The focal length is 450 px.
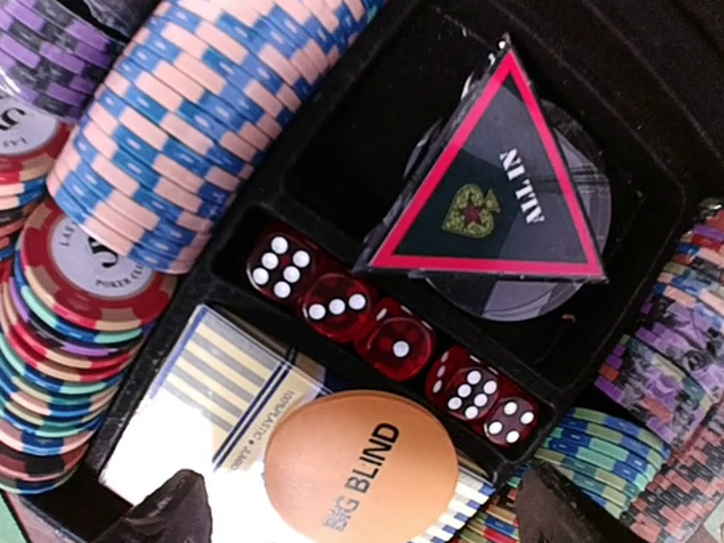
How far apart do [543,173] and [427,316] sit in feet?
0.150

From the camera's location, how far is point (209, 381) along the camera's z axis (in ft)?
0.330

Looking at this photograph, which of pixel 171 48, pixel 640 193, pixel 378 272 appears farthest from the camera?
pixel 640 193

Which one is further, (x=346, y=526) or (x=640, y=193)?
(x=640, y=193)

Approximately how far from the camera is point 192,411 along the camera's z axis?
0.101 metres

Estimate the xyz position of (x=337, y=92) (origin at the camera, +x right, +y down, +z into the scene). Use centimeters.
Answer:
(-0.5, -3.9, 9.4)

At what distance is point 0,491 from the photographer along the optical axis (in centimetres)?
12.6

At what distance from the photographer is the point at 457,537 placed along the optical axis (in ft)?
0.393

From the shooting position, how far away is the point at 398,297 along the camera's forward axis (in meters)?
0.112

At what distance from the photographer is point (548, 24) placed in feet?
0.310

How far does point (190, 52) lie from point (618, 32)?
0.095 m

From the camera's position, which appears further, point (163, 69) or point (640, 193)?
point (640, 193)

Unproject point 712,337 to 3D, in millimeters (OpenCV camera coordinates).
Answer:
(93, 18, 95)

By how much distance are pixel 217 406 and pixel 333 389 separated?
28mm

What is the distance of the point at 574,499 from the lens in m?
0.073

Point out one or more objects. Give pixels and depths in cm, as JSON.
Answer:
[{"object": "card box", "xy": [212, 397], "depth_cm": 10.1}, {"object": "orange BIG BLIND button", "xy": [361, 470], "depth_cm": 10.2}]

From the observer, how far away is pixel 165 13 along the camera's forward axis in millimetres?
70

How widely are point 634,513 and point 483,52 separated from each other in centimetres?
15.0
